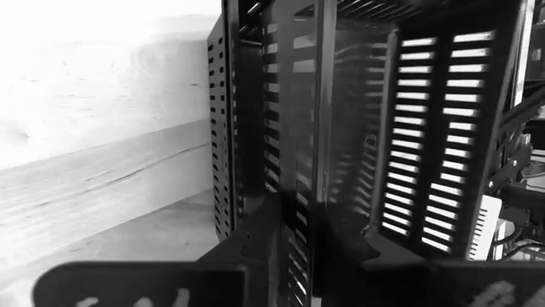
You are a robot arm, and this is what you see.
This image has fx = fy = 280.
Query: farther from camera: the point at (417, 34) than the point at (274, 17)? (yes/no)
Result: yes
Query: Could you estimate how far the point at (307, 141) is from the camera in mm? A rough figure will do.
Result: around 86 mm
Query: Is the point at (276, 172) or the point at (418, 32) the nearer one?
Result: the point at (276, 172)
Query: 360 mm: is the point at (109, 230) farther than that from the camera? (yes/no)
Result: no
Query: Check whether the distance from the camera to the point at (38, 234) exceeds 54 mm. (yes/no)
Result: yes
